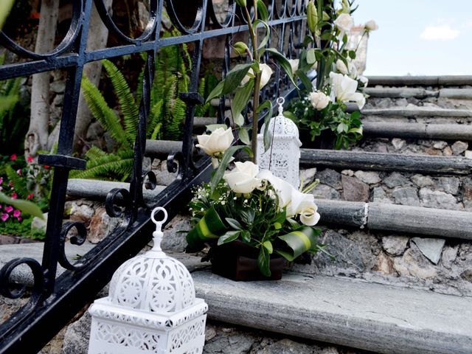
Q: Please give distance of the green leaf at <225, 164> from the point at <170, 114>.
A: 1.18 meters
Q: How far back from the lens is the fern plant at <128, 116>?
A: 2.84 meters
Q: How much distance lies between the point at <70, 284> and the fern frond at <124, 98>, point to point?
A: 1.52 meters
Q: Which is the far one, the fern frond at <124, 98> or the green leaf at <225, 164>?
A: the fern frond
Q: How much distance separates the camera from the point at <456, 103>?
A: 3.04 meters
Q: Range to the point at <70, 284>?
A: 1.47 meters
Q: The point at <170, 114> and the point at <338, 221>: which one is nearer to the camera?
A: the point at <338, 221>
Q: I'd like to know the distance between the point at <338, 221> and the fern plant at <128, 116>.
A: 1.29 meters
